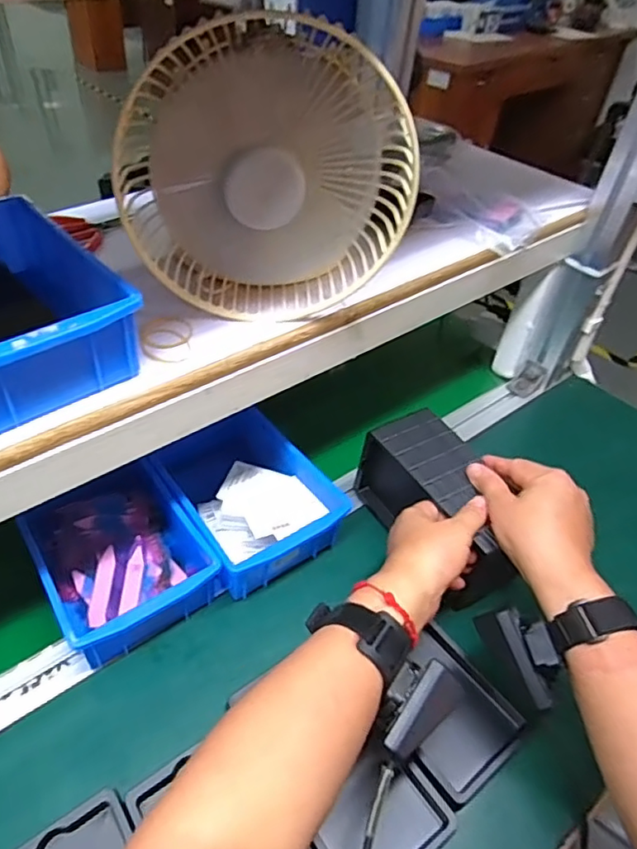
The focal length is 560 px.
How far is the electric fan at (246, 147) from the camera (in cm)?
39.7
